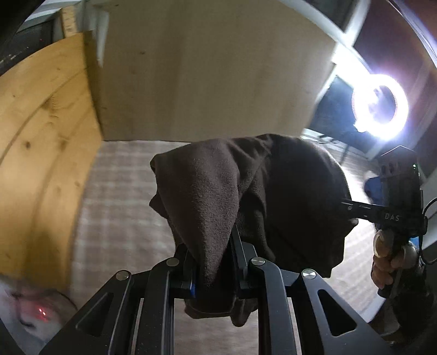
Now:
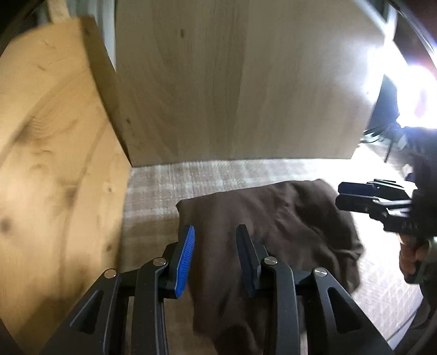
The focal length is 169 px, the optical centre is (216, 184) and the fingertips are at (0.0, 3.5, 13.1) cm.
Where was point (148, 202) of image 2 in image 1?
[108, 162]
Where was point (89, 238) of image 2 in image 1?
[67, 172]
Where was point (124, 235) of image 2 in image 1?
[89, 181]
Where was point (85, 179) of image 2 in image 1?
[73, 138]
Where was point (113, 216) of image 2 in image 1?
[84, 165]
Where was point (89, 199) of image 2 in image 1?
[73, 150]
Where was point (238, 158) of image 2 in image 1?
[176, 140]
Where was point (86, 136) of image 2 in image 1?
[78, 113]
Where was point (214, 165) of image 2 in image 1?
[157, 144]
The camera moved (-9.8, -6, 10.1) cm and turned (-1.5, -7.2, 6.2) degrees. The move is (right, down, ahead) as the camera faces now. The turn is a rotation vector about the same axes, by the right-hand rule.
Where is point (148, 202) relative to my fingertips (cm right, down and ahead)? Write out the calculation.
Match in image 1: (108, 162)
Lens distortion: too large to triangulate
Estimated depth ≈ 24.4 cm
Right of the camera ≈ -10.5 cm
Down from the camera ≈ 2.8 cm
From the fingertips = (right, down, depth) - fingertips = (-10.5, 2.8, 24.4) - (0.0, 3.5, 13.1) = (-10.5, -0.7, 11.3) cm
Between the fingers? no
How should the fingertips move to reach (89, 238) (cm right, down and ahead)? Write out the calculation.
Match in image 1: (67, 172)
Lens distortion: too large to triangulate
Estimated depth ≈ 14.3 cm
Right of the camera ≈ -14.3 cm
Down from the camera ≈ 6.0 cm
From the fingertips = (right, down, depth) - fingertips = (-14.3, 6.0, 14.3) - (0.0, 3.5, 13.1) = (-14.3, 2.5, 1.2) cm
Between the fingers? no
